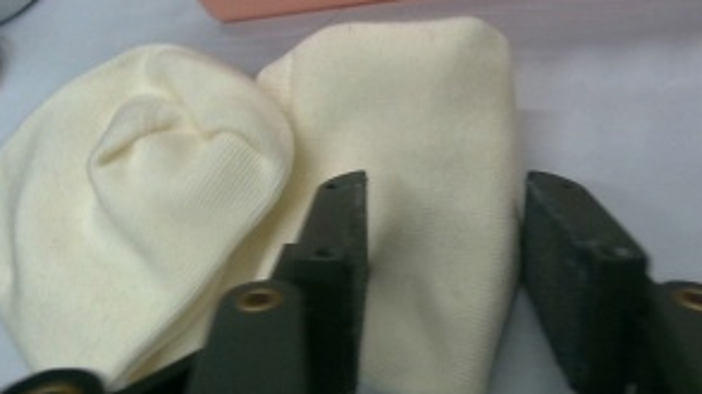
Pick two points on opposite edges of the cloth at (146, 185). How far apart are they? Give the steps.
Physical span ≈ 7.4 cm
Edge pixels: (7, 325), (250, 82)
Apparent span = √((250 - 7)² + (325 - 82)²) = 344 px
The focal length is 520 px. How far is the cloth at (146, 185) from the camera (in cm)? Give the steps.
Depth = focal length × physical span / apparent span = 520 × 7.4 / 344 = 11.2 cm
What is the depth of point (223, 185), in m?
0.101
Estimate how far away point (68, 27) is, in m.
0.216
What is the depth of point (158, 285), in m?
0.099
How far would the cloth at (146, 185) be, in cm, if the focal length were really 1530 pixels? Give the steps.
Depth = focal length × physical span / apparent span = 1530 × 7.4 / 344 = 32.9 cm
